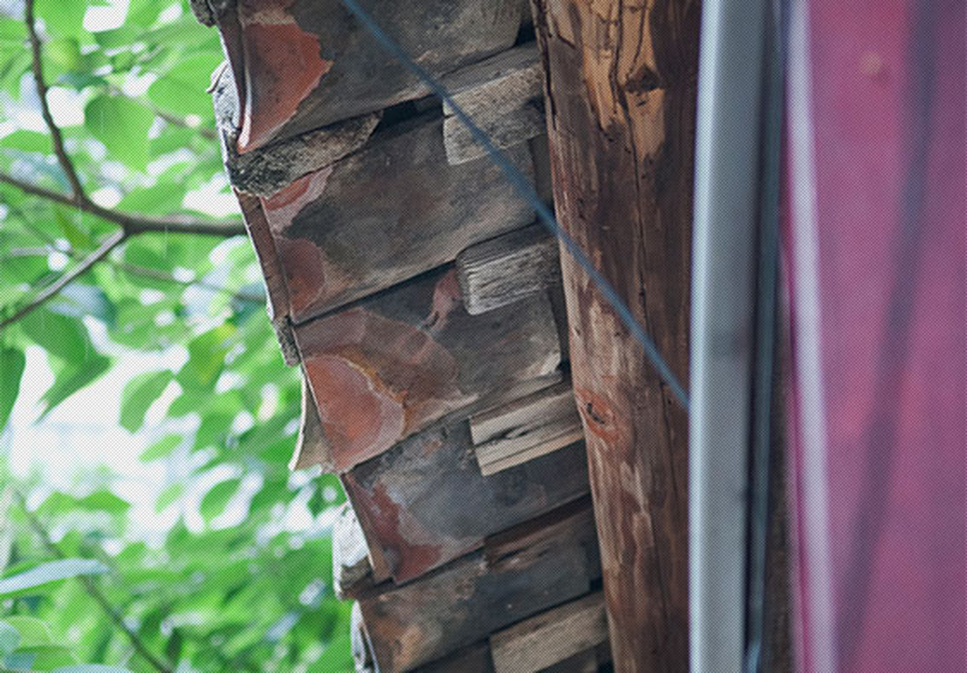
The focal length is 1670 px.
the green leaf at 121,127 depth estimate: 1.4 m
